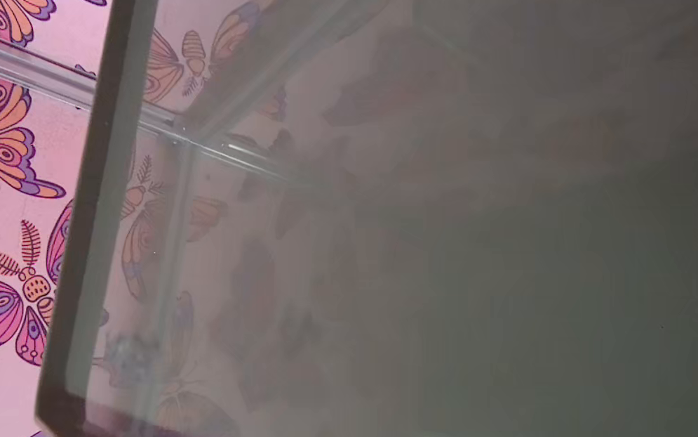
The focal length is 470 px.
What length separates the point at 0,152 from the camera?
0.562 meters

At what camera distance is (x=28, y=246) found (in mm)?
559

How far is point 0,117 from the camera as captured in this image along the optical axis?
570mm

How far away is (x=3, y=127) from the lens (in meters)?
0.571

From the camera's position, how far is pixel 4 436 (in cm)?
49.8

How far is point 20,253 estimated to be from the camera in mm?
551
